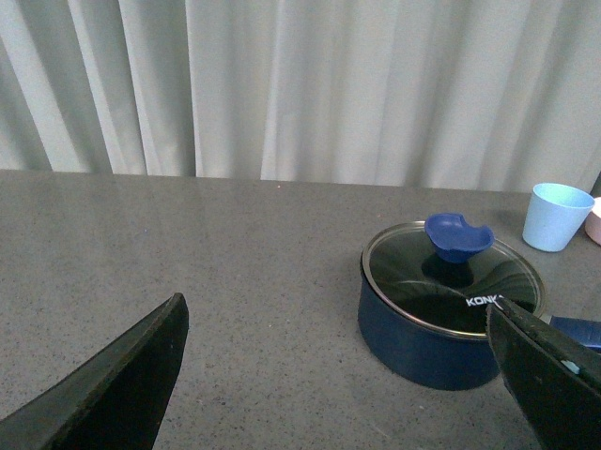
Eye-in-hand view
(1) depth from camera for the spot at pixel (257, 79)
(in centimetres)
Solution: Close to 64.5 cm.
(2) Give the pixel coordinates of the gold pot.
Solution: This photo doesn't show any gold pot.
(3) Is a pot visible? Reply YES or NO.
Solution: YES
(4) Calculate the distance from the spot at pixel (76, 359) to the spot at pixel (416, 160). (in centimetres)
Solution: I'd say 61.9 cm.
